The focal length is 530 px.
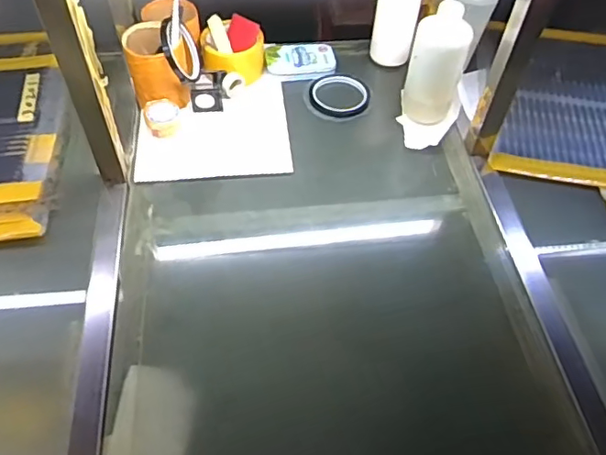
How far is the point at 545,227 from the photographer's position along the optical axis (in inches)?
42.78

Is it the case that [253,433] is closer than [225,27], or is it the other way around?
[253,433]

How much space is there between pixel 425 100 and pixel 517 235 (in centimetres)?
24.2

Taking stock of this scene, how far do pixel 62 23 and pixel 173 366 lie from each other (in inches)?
14.40

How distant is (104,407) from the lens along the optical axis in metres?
0.530

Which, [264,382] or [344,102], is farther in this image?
[344,102]

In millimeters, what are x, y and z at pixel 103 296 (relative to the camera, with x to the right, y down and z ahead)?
(-229, 79, 606)

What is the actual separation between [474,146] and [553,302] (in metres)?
0.263

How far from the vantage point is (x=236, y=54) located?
0.812m

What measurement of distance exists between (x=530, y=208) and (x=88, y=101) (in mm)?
875

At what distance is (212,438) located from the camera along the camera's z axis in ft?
1.742

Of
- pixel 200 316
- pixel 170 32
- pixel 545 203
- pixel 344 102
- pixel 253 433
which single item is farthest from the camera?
pixel 545 203

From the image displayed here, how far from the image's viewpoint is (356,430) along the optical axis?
1.764ft

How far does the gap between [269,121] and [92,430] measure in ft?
1.592

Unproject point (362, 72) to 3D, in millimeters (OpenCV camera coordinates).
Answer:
(105, -272, 934)

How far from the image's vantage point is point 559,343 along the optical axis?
0.589 m

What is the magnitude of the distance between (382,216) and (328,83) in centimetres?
26.9

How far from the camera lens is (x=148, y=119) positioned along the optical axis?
75.5 centimetres

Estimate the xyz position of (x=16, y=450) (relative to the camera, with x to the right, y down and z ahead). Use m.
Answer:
(-0.312, 0.243, 0.577)

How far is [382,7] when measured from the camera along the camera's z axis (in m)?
0.843

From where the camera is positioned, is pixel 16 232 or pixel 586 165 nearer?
pixel 16 232

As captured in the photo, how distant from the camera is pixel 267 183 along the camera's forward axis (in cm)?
71.9

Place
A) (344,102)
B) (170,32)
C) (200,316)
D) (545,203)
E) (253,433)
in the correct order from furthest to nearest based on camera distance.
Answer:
(545,203), (344,102), (170,32), (200,316), (253,433)
